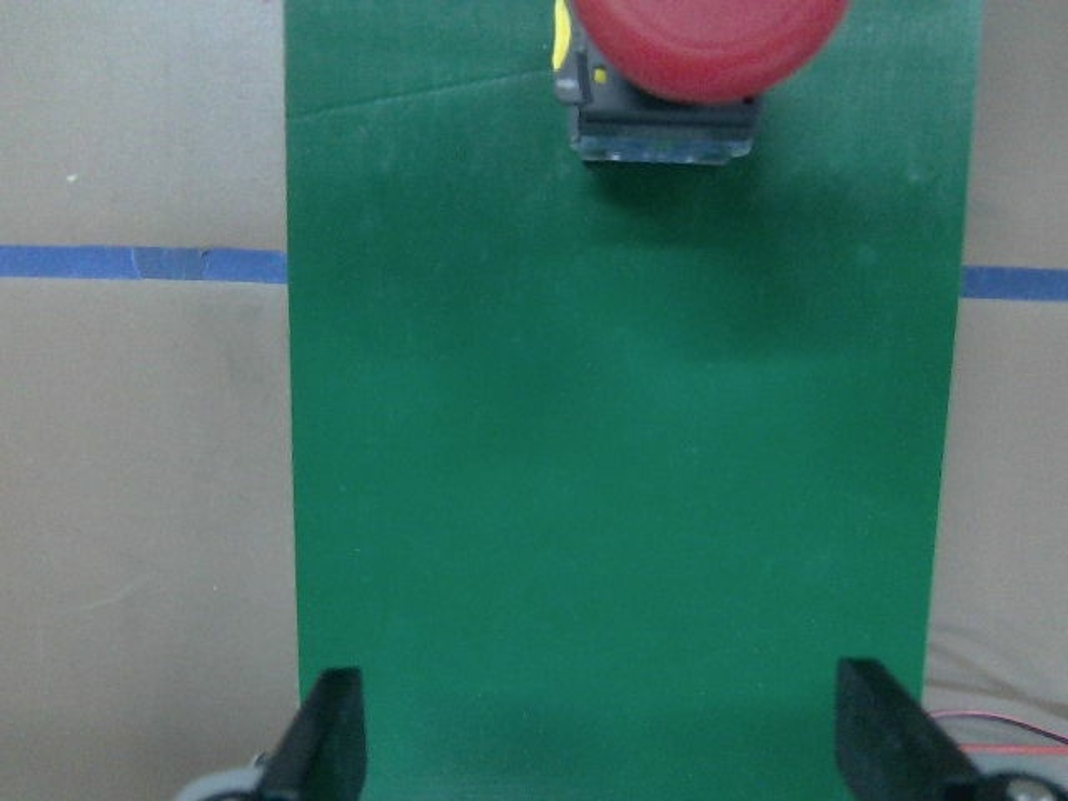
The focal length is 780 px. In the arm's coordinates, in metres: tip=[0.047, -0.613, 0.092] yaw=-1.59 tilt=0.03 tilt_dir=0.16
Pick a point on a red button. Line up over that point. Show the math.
Red button: pixel (691, 50)
Going straight down, the gripper lands at: (588, 636)
Error right in the picture ≈ 0.013 m
Error up in the picture ≈ 0.109 m
Picture right, in the arm's axes = (cos(yaw), sin(yaw)) = (cos(-1.59), sin(-1.59)) = (-0.019, -1.000)
Picture up, in the arm's axes = (-sin(yaw), cos(yaw)) = (1.000, -0.019)
Move = error right · picture right + error up · picture up = 0.013 · (-0.019, -1.000) + 0.109 · (1.000, -0.019) = (0.109, -0.015) m
Goal = tip + move = (0.047, -0.613) + (0.109, -0.015) = (0.156, -0.628) m
Length of the move = √(0.109² + (-0.015)²) = 0.110 m
Lined up before the move (within 0.02 m)? 0.110 ≥ 0.02, so no
